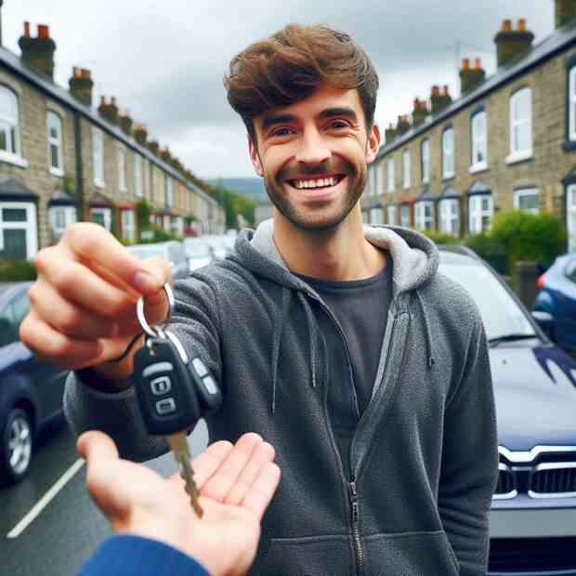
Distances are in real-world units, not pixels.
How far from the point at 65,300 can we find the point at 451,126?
88.2 ft

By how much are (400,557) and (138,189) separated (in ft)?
112

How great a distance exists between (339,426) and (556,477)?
206cm

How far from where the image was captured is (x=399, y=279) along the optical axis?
205cm

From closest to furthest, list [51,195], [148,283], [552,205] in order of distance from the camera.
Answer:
[148,283] → [552,205] → [51,195]

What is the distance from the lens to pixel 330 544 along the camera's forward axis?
1.77 m

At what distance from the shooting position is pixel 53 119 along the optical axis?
70.3 feet

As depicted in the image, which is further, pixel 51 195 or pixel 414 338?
pixel 51 195

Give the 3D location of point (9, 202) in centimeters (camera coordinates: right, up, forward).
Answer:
(-772, 238, 1794)

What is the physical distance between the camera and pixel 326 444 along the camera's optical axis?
70.8 inches

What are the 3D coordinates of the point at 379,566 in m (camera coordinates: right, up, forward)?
(0.25, -0.77, 1.79)

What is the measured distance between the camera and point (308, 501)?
1.79 metres

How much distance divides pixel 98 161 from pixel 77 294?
87.1 feet

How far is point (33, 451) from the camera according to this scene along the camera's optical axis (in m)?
6.25

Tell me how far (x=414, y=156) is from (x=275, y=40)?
30994mm

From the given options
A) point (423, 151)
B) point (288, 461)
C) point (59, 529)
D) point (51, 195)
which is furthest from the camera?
point (423, 151)

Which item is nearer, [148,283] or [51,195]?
[148,283]

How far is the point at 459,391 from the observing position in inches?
80.9

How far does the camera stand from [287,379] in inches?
72.7

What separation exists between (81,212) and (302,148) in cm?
2290

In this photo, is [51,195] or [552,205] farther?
[51,195]

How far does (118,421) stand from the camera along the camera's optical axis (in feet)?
4.42

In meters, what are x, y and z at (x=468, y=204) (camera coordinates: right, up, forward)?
(6.86, 3.16, 24.56)
